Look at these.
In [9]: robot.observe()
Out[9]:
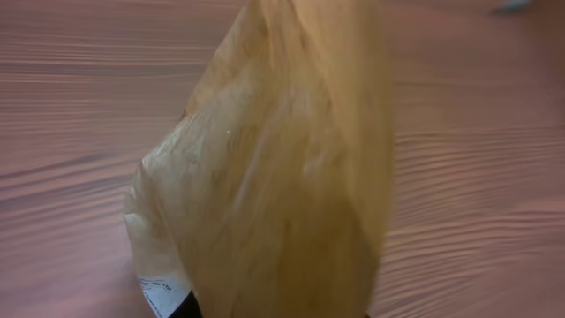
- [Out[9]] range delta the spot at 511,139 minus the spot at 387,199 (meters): 0.108
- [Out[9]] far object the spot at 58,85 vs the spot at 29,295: spot at 58,85
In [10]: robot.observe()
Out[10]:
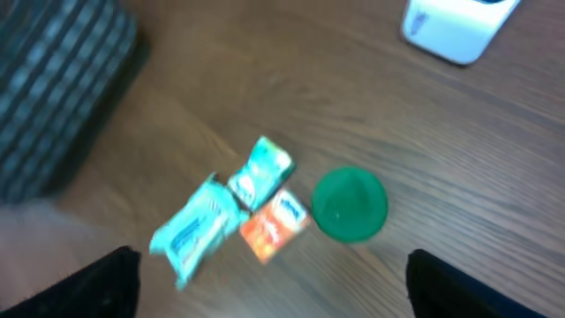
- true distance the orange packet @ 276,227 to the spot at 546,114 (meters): 0.302
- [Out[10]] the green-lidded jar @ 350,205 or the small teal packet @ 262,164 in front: green-lidded jar
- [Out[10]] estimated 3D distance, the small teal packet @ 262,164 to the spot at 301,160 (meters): 0.051
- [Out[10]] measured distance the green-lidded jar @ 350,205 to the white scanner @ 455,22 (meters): 0.216
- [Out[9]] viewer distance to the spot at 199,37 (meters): 0.337
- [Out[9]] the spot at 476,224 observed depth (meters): 0.371
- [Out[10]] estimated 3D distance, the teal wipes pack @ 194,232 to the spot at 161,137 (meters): 0.167
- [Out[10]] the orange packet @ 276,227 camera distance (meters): 0.314
